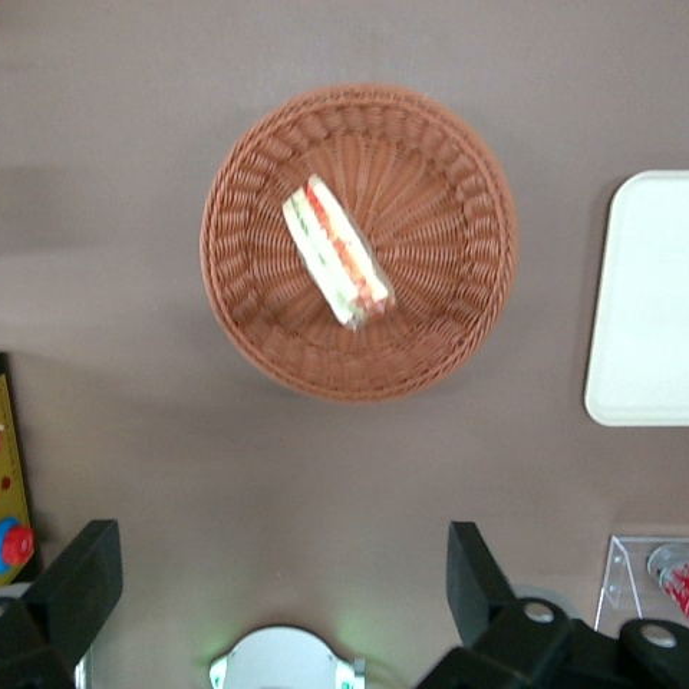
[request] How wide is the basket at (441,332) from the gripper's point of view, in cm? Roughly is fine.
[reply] 29
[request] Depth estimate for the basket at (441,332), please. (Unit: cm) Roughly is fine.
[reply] 56
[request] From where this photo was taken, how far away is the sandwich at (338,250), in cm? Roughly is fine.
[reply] 48
